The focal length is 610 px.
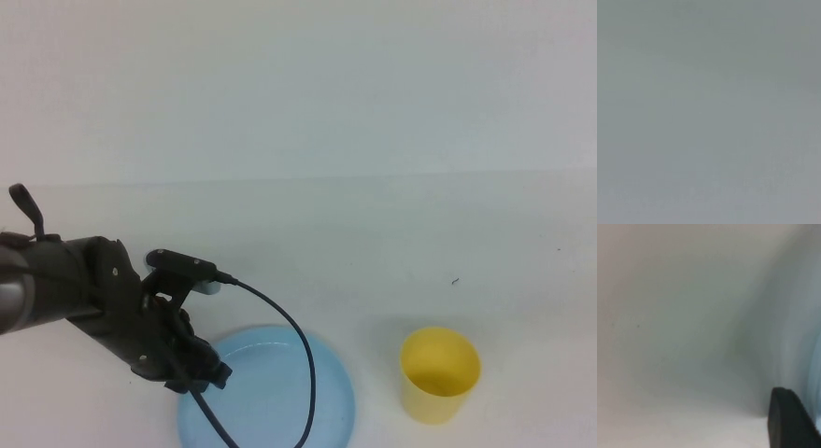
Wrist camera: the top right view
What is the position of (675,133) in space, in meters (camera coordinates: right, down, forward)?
(-0.019, 0.012, 0.346)

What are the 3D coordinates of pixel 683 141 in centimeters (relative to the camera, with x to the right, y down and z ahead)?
(-1.4, 1.7, 34.5)

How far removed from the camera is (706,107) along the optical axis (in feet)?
1.159

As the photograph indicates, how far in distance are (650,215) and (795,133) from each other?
9.6 cm

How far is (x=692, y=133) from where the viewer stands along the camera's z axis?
0.347m

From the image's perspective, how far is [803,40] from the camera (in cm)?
37.7

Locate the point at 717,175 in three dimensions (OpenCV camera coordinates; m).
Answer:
(0.004, 0.035, 0.342)

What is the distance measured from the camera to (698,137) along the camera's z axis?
347 mm

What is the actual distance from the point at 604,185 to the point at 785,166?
0.334 ft

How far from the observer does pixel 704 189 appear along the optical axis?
0.338 meters

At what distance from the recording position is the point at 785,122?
1.180 feet

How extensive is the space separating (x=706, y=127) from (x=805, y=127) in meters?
0.058

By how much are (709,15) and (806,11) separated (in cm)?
6.1

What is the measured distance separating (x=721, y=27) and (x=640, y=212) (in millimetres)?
122

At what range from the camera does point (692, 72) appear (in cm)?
35.8

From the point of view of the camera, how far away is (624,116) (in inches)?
13.62

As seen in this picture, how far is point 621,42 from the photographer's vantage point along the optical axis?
358 mm

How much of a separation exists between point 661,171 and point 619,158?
2.5cm
